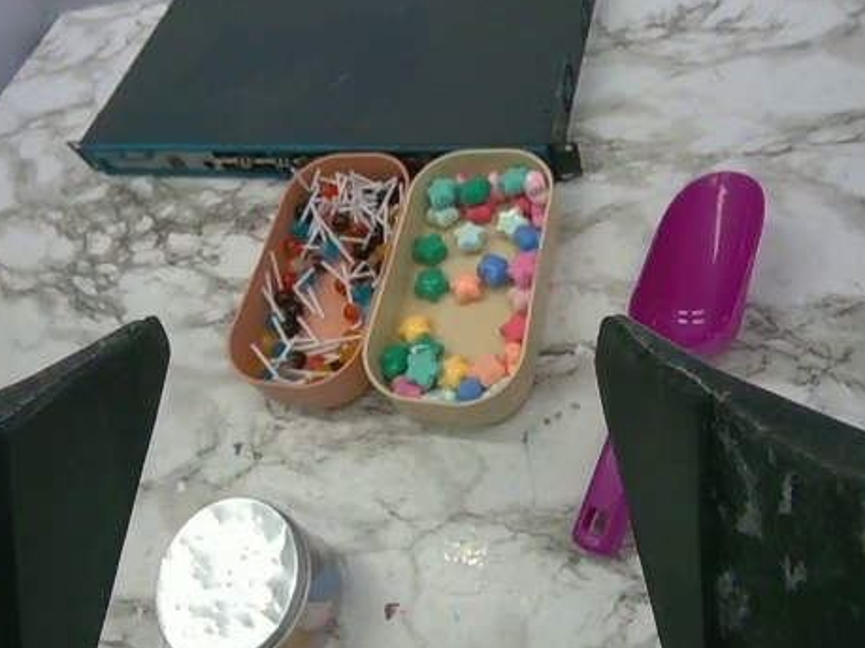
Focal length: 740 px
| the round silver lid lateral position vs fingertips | Left: 8.2 cm. |
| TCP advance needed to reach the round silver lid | 3.5 cm. |
